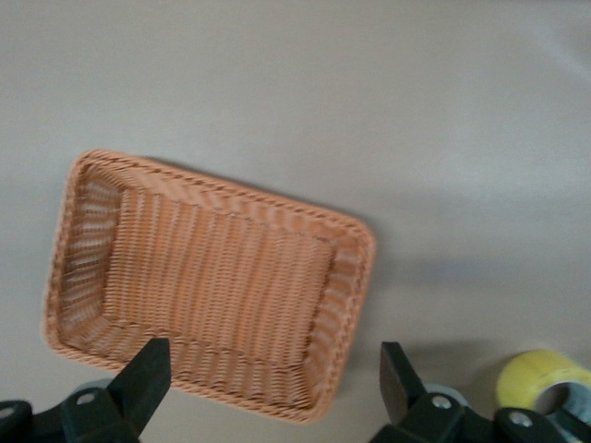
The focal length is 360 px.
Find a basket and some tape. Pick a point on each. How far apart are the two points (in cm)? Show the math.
Basket: pixel (88, 195), depth ≈ 40.5 cm
Tape: pixel (535, 378), depth ≈ 42.1 cm
Offset across the image ≈ 56.4 cm
Depth offset = 42.1 − 40.5 = 1.6 cm
Distance = √(offset across the image² + depth offset²) = √(56.4² + 1.6²) = 56.4 cm
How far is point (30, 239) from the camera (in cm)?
46.2
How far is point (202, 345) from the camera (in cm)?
46.0
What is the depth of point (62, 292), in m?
0.411
